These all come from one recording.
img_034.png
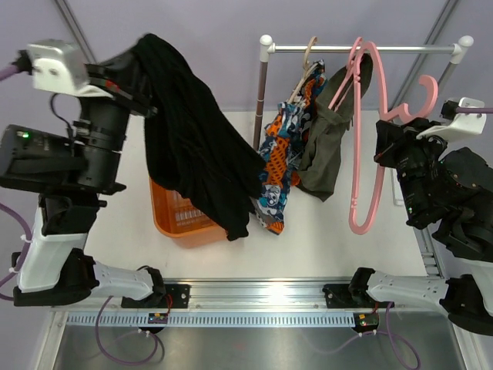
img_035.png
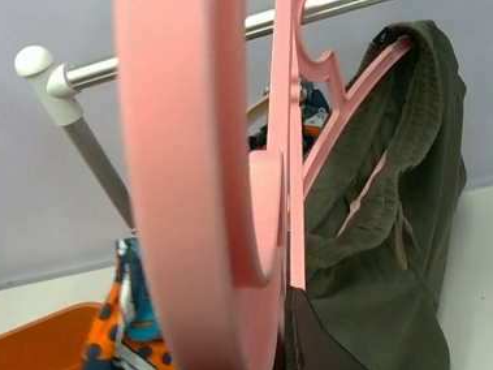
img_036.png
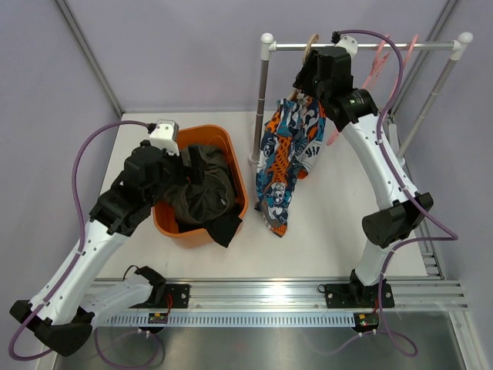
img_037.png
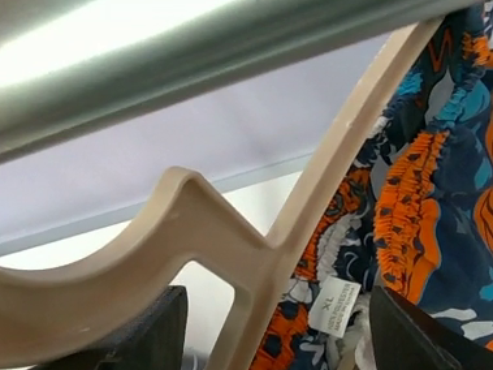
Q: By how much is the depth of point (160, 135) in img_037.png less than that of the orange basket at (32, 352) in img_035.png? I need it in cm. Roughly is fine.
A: 14 centimeters
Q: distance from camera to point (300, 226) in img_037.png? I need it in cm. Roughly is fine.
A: 16 centimeters
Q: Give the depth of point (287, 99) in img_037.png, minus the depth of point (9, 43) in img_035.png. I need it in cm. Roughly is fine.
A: -19 centimeters
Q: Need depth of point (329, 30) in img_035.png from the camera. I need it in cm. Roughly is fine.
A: 69 centimeters
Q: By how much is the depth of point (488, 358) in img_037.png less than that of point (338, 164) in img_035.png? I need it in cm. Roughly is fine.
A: 41 centimeters
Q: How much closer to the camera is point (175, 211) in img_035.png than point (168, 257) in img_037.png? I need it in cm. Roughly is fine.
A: 7 centimeters
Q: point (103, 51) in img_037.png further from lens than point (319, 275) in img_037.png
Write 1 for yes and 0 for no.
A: 0
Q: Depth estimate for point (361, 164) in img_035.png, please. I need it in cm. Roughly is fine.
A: 50 centimeters
